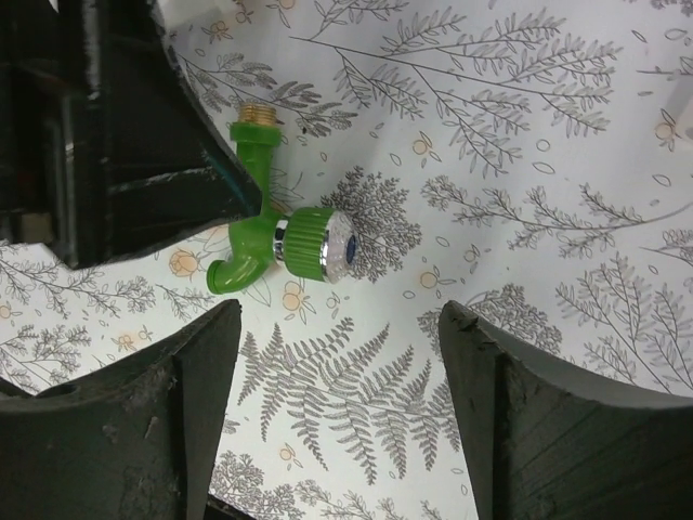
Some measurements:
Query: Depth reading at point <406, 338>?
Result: roughly 9.5 inches
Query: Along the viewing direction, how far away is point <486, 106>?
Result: roughly 8.6 inches
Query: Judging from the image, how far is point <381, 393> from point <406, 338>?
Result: roughly 1.5 inches
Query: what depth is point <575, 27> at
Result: roughly 8.1 inches
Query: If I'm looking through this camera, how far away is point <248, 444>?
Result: roughly 10.7 inches
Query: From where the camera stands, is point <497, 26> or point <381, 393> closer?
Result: point <497, 26>
